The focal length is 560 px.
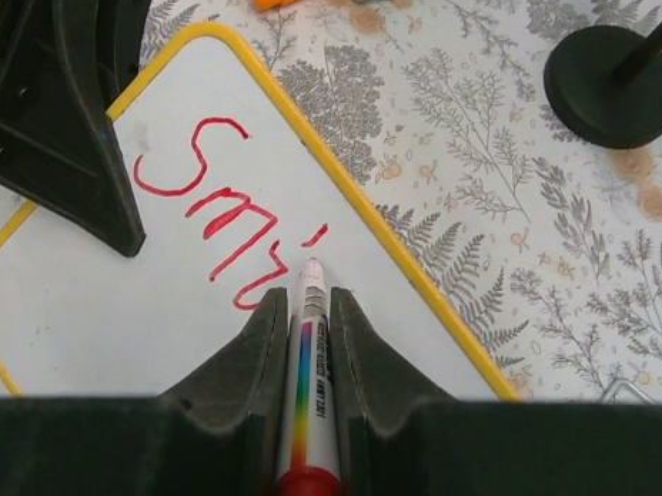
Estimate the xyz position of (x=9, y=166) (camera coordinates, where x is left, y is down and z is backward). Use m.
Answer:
(0.140, -0.036, -0.237)

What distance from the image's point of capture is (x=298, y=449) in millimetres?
88

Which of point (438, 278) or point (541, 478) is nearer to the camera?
point (541, 478)

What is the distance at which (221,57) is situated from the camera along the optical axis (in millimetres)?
216

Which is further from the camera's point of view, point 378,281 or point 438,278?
point 438,278

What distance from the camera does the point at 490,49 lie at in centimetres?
48.3

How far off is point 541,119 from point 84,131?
1.226 feet

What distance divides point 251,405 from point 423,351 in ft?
0.48

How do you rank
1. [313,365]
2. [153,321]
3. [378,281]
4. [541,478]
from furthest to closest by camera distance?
1. [153,321]
2. [378,281]
3. [313,365]
4. [541,478]

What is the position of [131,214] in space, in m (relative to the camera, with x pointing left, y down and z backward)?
(0.084, -0.014, -0.235)

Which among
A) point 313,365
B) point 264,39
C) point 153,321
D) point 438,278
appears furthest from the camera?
point 264,39

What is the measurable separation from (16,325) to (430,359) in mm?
199

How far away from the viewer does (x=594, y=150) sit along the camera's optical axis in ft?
1.53

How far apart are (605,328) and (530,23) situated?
27.2 centimetres

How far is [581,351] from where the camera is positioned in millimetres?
418

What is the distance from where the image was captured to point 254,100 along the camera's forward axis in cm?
21.6

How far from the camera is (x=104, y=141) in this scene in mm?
228

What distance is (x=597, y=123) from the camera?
45.5cm

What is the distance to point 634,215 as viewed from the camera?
1.483 feet

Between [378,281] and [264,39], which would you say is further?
[264,39]

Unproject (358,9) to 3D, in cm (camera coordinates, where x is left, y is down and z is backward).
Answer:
(-2.4, -20.9, -48.2)

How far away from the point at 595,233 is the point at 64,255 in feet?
1.25

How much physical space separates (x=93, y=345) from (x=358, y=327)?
0.18 metres
